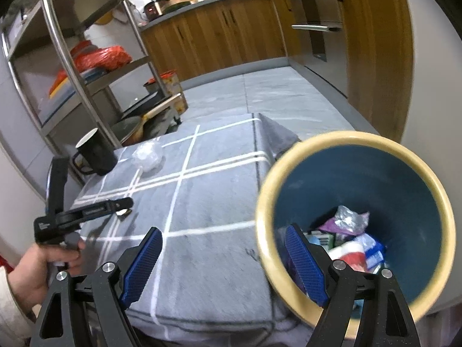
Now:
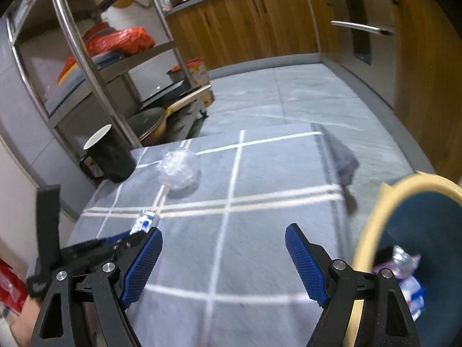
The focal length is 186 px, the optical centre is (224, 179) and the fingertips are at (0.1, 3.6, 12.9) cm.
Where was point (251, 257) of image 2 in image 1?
[195, 204]
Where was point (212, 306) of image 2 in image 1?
[166, 241]
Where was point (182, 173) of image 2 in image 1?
[150, 157]
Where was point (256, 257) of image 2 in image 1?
[198, 203]
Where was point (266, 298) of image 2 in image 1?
[203, 229]
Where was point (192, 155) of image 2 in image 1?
[158, 145]
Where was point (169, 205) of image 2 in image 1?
[141, 182]
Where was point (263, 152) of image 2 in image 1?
[211, 138]
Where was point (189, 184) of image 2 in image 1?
[156, 165]
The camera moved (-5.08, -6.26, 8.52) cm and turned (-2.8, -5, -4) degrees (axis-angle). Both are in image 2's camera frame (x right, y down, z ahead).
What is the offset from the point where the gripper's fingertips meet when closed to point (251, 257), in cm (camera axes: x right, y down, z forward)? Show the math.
Same point in image 1: (195, 204)
Lens distortion: too large to triangulate
Depth ≈ 18.5 cm
Right of the camera ≈ 2.9 cm
Down from the camera ≈ 8.3 cm
From the fingertips = (right, down, depth) − fingertips = (2.9, 8.3, 18.5) − (0.1, 3.6, 12.9) = (2.8, 4.7, 5.6) cm
Would the fingertips close on that exact spot? no
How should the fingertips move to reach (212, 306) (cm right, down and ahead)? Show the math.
Same point in image 1: (166, 241)
Lens distortion: too large to triangulate
Depth ≈ 15.7 cm
Right of the camera ≈ -1.3 cm
Down from the camera ≈ 12.9 cm
From the fingertips = (right, down, depth) − fingertips = (-1.3, 12.9, 15.7) − (0.1, 3.6, 12.9) = (-1.4, 9.3, 2.8) cm
Would the fingertips close on that exact spot? no
